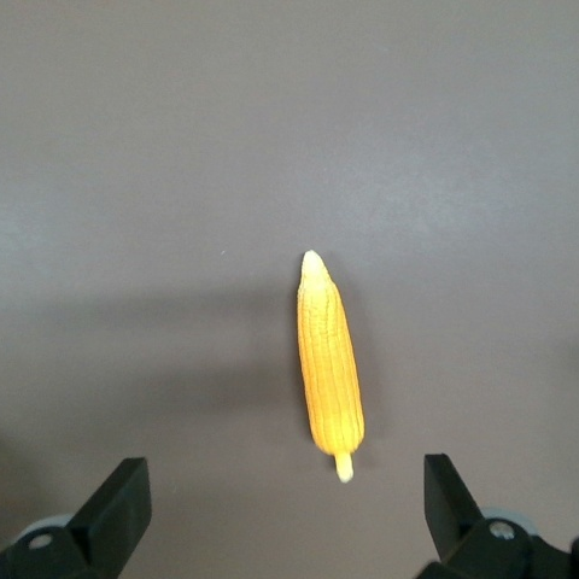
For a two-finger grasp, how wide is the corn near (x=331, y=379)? ~1.8 in
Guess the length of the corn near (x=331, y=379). ~8.4 in
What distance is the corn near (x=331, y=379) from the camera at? ~16.0 in
